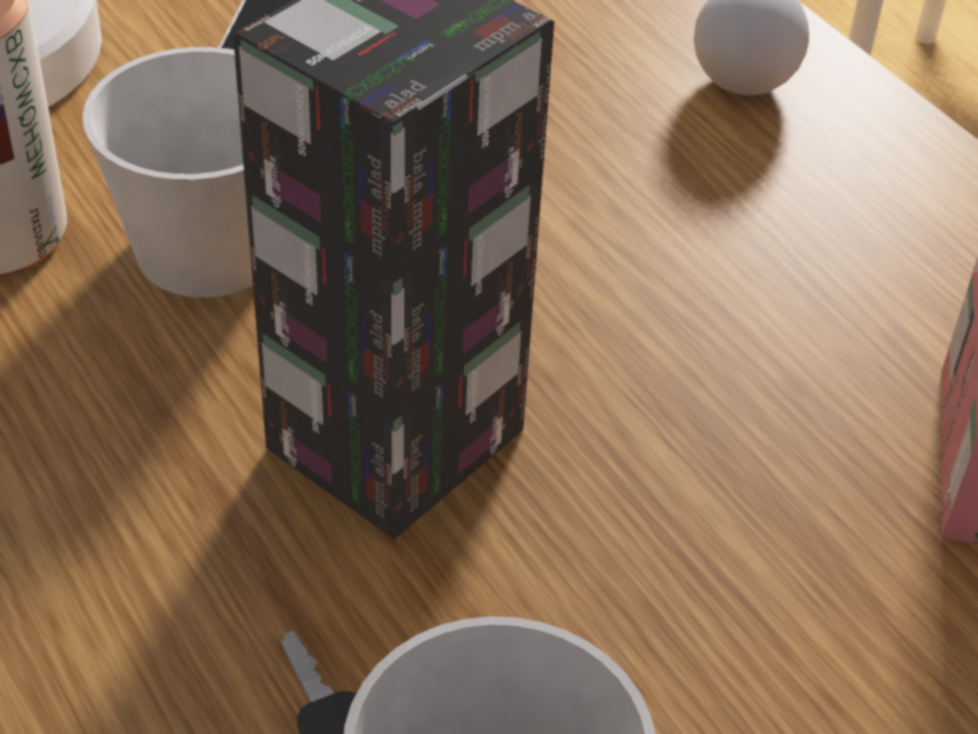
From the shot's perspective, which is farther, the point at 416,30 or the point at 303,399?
the point at 303,399

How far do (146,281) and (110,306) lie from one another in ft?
0.069

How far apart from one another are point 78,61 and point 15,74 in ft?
0.498

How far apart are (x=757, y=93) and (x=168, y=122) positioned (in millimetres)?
289

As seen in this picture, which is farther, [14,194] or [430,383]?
[14,194]

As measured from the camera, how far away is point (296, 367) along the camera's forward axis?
628 millimetres

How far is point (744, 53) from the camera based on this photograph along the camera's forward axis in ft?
2.697

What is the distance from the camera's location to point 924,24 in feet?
7.371

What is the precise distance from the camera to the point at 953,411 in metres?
0.678

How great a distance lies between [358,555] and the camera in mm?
643

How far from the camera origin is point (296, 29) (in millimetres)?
545

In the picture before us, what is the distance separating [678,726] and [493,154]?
0.679ft

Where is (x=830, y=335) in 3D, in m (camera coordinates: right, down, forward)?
(0.147, -0.013, 0.738)

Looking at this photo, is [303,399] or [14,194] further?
[14,194]

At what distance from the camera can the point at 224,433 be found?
26.96 inches

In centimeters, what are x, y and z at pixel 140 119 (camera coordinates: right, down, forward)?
(-15.0, -10.7, 74.3)

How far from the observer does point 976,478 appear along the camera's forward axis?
634 mm
